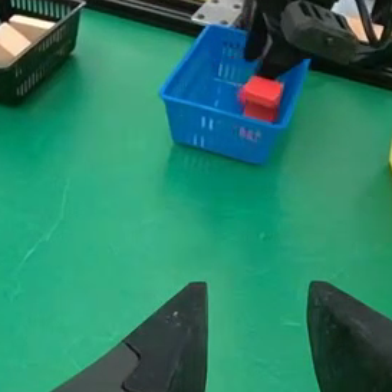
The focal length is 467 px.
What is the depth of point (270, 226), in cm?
38.9
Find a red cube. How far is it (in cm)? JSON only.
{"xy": [263, 96], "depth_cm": 40.0}
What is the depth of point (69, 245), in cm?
35.4
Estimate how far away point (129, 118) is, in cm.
46.2
